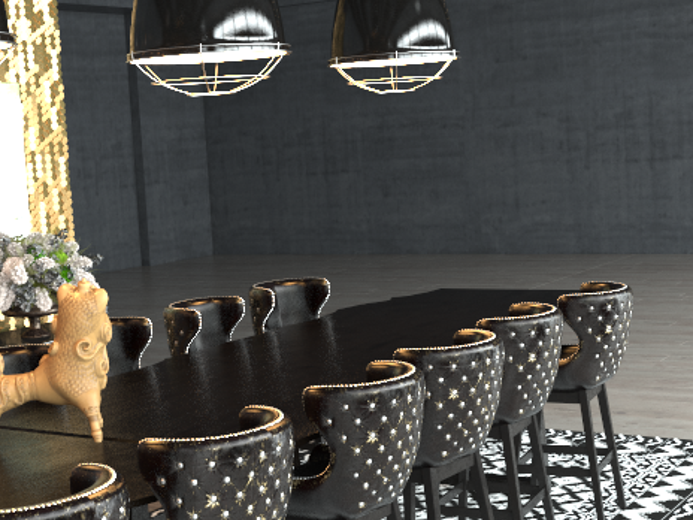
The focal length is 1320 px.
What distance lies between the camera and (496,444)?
777 centimetres

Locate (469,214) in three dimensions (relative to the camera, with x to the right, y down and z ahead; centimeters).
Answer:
(175, -65, 1914)

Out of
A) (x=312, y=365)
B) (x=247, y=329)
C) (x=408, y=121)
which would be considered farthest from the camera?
(x=408, y=121)

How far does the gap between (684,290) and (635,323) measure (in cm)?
225

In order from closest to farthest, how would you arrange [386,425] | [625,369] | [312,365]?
[386,425]
[312,365]
[625,369]

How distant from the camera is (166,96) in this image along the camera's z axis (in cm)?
2043

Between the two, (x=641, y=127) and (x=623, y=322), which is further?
(x=641, y=127)

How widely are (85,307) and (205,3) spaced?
1.20 m

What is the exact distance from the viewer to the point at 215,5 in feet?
15.3

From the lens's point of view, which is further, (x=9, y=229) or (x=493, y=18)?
(x=493, y=18)

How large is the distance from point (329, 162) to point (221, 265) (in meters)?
2.31

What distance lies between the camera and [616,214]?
59.3 feet

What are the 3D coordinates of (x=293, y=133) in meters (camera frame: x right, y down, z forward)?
(-0.83, -1.95, 20.48)

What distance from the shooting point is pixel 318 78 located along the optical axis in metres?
20.1

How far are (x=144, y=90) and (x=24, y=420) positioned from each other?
1580 cm

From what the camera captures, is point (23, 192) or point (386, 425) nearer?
point (386, 425)

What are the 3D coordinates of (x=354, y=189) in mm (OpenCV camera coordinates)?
(116, -1070, 20049)

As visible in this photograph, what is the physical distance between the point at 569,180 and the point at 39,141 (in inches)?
431

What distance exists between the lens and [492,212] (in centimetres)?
1897

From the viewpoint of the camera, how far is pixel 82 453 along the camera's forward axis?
407 cm

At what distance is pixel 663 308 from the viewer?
12.9m

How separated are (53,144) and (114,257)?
11.0 metres

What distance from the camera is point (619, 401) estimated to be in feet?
28.9
